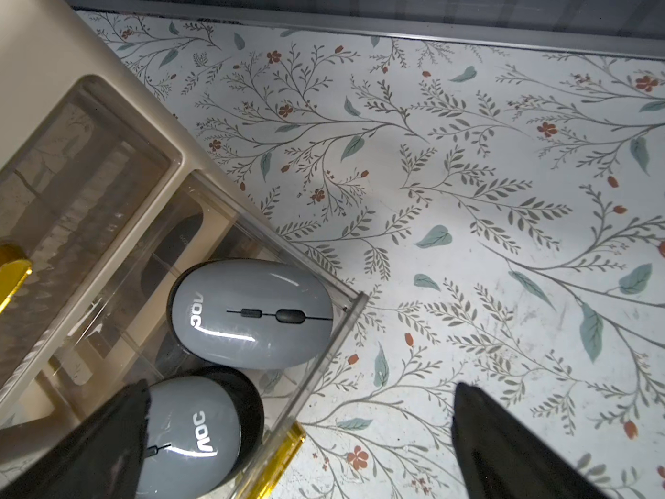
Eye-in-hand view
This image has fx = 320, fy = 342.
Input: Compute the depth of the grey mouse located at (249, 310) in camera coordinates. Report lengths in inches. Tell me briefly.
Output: About 7.2 inches.
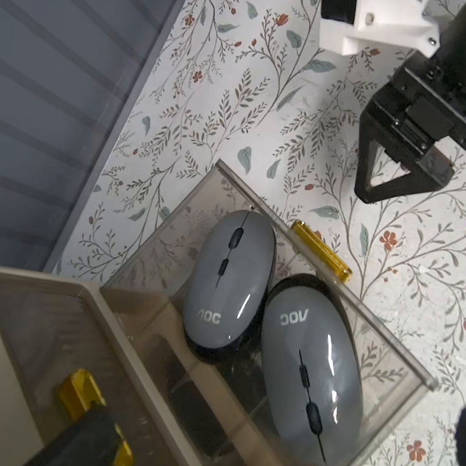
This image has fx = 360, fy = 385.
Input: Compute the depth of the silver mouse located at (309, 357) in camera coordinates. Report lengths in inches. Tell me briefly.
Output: About 8.5 inches.
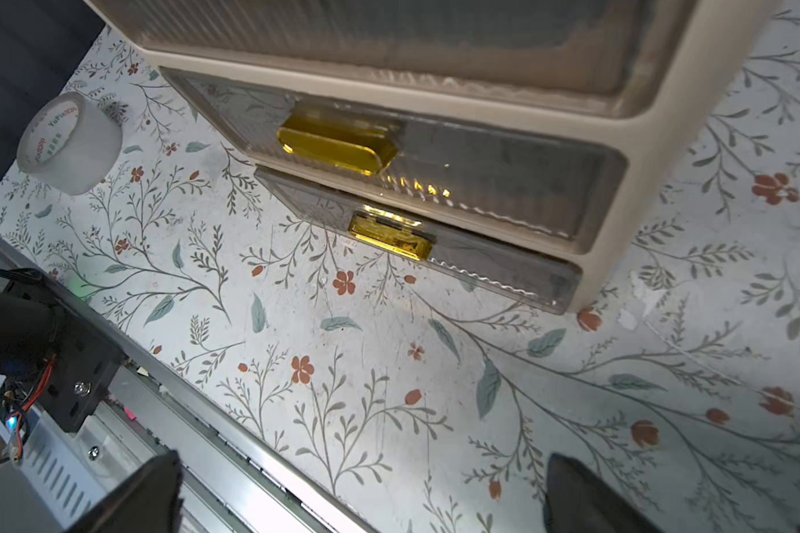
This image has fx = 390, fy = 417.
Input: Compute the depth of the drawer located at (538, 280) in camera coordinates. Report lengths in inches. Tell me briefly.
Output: About 7.7 inches.
